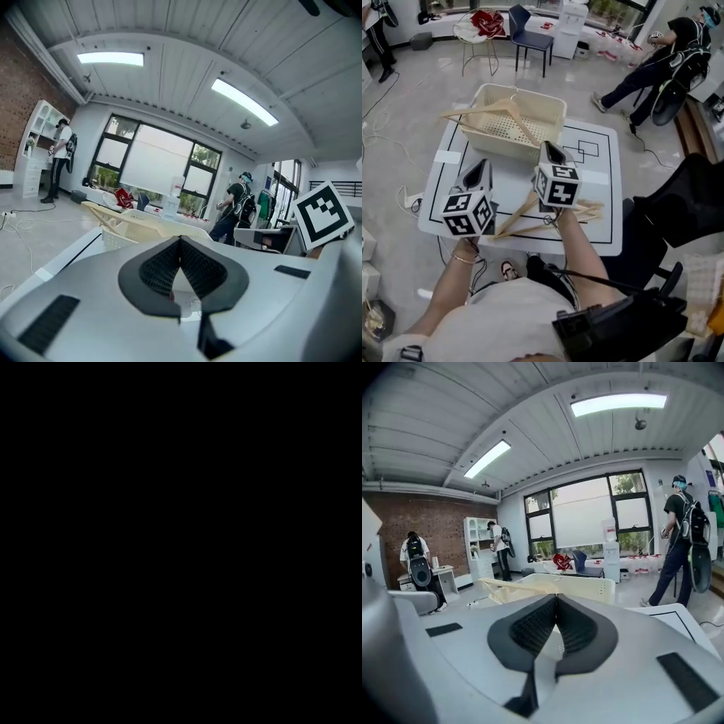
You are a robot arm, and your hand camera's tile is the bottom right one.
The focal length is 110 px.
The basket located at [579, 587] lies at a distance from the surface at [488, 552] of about 3.2 m.
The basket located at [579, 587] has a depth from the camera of 0.4 m.
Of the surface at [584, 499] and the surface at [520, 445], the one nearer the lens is the surface at [520, 445].
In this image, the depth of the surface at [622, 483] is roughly 2.1 m.
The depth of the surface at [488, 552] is 3.1 m.
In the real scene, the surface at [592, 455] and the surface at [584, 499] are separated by 1.1 m, point to point.
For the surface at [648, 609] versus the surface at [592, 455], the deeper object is the surface at [592, 455].
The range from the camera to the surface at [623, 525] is 2.2 m.
